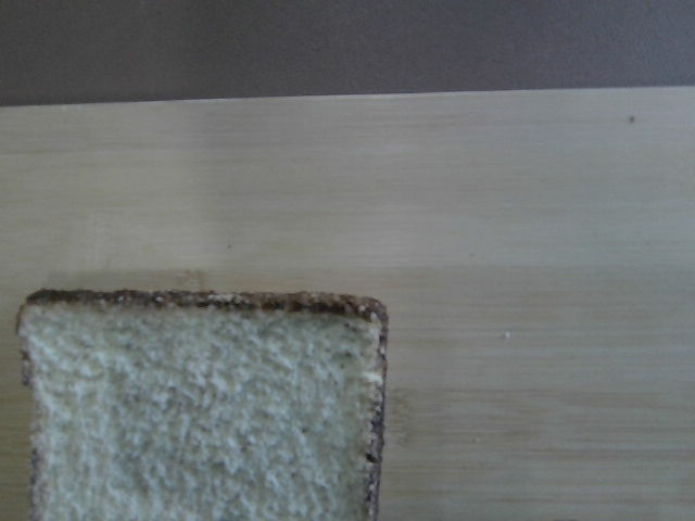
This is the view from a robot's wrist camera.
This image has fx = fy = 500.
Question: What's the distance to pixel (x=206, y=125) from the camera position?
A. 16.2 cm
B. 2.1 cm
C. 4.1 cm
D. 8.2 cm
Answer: A.

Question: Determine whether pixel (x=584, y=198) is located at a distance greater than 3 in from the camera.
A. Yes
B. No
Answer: A.

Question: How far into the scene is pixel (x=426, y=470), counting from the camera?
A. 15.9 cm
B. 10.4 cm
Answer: A.

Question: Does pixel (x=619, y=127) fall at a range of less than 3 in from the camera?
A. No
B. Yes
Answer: A.

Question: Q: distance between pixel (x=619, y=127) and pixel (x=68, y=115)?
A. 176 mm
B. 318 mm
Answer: A.

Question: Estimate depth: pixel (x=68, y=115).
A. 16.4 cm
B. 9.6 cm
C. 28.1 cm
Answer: A.

